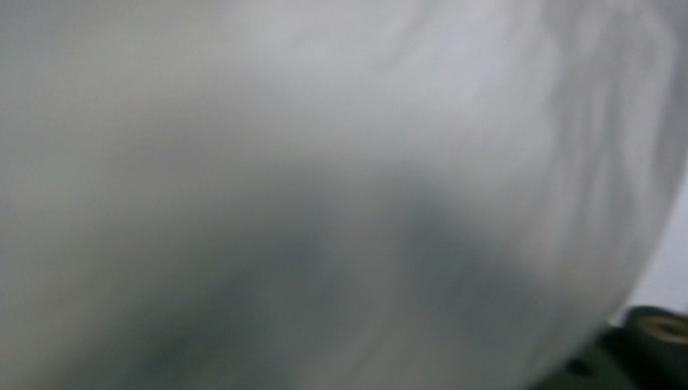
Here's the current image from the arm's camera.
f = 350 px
Work out how far the spot at pixel x=227, y=246 is from the camera's viewpoint. Use mm.
136 millimeters
Give me the range from the camera to the spot at pixel x=127, y=293. Use mm.
125 millimeters
How far is the spot at pixel x=187, y=179 from me, looking through this camera in mm?
154 millimeters
How far is the spot at pixel x=185, y=111 from me, looking through this camera in mm?
167 millimeters
Taking the spot at pixel x=78, y=229 as the reference, how far behind it is the spot at pixel x=223, y=140 in depth in mm?
25 millimeters
Can you tell how far the spot at pixel x=237, y=205 is from the camera in mm?
147 millimeters
How long would a straight line from the spot at pixel x=227, y=246 to the spot at pixel x=185, y=111 be in mm?
73 millimeters
